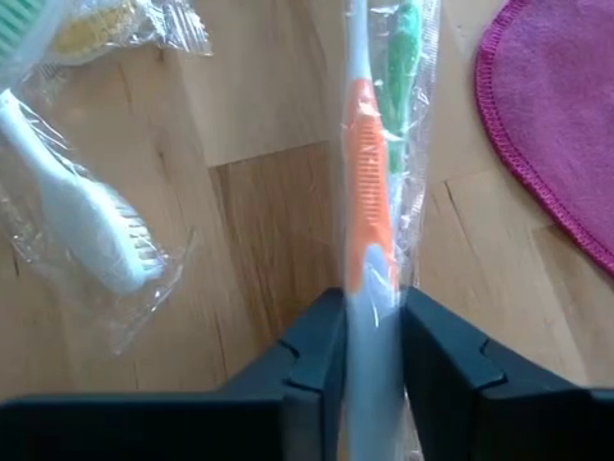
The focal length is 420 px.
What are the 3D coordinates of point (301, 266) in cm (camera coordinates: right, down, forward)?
(-0.1, 1.0, 11.4)

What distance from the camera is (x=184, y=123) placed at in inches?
4.71

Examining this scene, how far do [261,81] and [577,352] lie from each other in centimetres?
12.3

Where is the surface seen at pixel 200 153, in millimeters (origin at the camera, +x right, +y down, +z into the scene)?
(-30, -22, 118)

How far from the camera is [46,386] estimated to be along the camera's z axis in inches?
4.02

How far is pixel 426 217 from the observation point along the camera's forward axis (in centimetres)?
12.0

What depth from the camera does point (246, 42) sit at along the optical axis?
127 millimetres

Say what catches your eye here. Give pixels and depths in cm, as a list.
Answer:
- wrapped orange-and-white toothbrush [365,231]: 10.2 cm
- white brush [79,224]: 10.1 cm

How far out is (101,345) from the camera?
0.345ft

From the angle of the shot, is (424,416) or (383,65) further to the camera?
(383,65)

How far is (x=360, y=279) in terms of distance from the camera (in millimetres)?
98

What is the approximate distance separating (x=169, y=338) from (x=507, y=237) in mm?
99

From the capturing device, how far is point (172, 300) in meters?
0.109

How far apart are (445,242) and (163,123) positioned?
3.45 inches

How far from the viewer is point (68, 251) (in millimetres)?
110

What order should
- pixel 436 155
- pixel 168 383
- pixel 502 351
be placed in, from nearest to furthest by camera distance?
pixel 502 351 < pixel 168 383 < pixel 436 155

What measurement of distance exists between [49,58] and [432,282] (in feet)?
0.392
